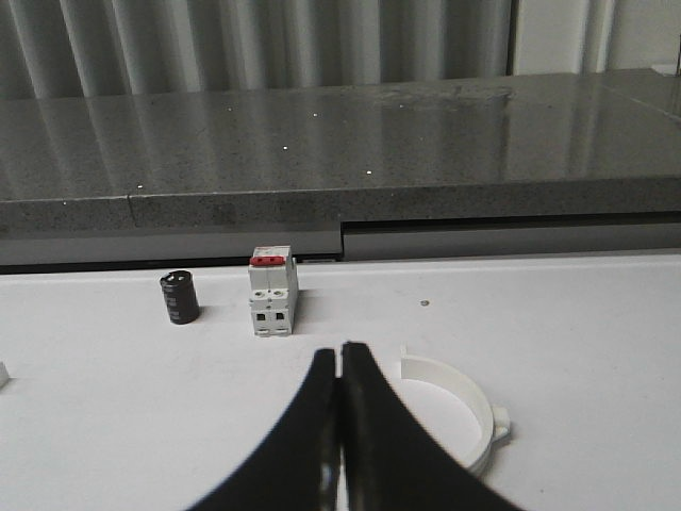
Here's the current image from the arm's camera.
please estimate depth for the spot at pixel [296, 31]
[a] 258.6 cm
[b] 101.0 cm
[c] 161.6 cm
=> [b] 101.0 cm
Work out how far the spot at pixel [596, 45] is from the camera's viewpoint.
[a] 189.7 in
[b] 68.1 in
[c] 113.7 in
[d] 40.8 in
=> [d] 40.8 in
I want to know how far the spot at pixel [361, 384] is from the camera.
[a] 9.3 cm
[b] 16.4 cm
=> [a] 9.3 cm
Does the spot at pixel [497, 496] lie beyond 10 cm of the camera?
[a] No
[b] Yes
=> [a] No
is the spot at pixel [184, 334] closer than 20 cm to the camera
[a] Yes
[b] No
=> [b] No
